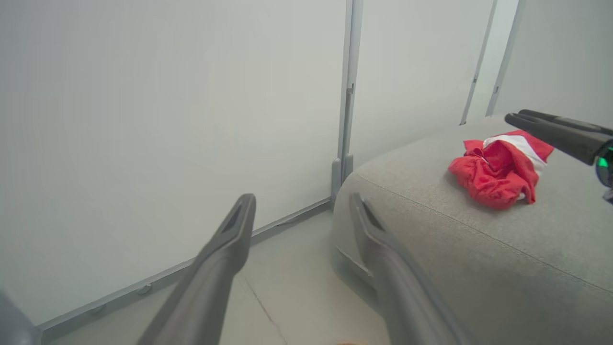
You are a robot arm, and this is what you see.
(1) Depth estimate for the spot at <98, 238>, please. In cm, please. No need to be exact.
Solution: Its depth is about 49 cm.
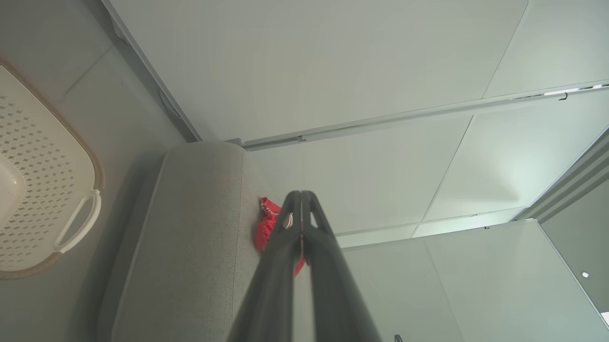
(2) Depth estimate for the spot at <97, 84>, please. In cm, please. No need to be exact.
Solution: Its depth is about 60 cm.
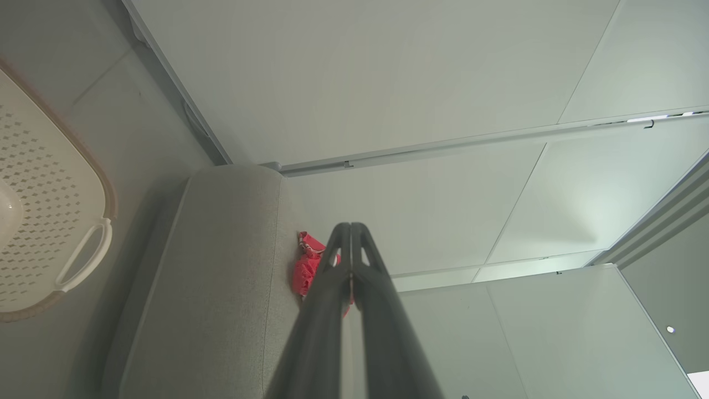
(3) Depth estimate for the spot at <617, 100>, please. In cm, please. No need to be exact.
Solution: Its depth is about 82 cm.
